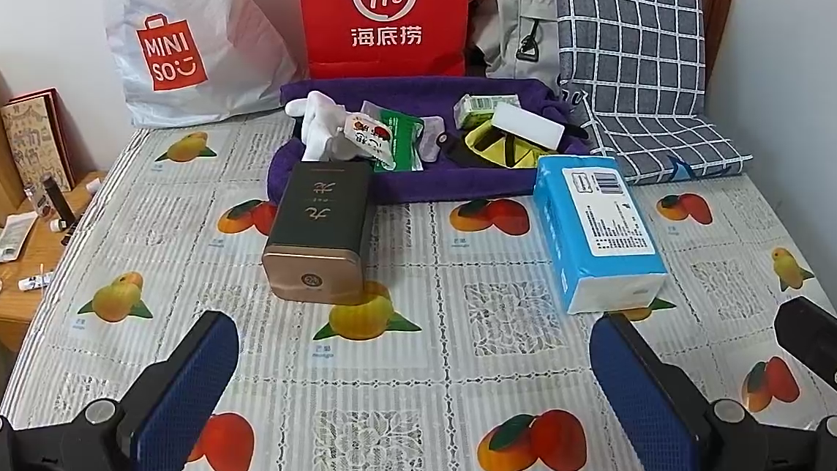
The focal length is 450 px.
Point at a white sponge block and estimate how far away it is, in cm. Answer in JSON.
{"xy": [528, 125], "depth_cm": 48.7}
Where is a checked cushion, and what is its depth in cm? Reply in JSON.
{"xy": [633, 56], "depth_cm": 56.6}
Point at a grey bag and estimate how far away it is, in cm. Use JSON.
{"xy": [512, 26], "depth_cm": 61.5}
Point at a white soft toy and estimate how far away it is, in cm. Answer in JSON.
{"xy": [318, 125], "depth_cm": 45.2}
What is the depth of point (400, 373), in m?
0.33
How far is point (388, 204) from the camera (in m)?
0.47
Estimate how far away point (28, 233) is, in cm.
63.7
